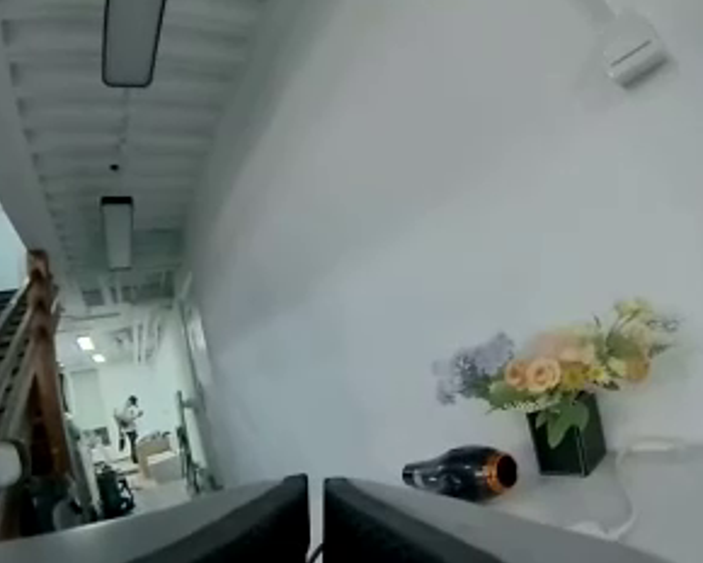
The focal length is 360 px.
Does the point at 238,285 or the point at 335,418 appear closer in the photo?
the point at 335,418

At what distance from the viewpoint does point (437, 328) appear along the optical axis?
2.913 feet

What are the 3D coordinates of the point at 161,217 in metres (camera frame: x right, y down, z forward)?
(-1.781, -0.619, 3.156)

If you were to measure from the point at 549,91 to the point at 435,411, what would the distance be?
0.76 m

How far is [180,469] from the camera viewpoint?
13.846 ft

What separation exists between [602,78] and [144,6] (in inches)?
53.24

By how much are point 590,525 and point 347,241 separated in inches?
37.98

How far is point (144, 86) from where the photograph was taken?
1.32 meters

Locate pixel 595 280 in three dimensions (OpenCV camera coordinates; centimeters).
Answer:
(41.5, -0.4, 57.3)

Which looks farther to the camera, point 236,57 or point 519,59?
point 236,57

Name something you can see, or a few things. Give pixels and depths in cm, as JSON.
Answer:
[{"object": "hair dryer", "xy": [461, 471], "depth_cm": 52.7}]

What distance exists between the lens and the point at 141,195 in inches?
107.56

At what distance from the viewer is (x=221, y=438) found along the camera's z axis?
305.7 centimetres

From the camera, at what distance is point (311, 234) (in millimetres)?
1360

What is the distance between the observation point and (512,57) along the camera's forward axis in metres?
0.64

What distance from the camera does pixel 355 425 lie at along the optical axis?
1.23m

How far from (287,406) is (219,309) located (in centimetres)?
117.5

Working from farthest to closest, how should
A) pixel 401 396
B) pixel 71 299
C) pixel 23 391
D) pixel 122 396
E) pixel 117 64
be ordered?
pixel 122 396, pixel 71 299, pixel 23 391, pixel 117 64, pixel 401 396
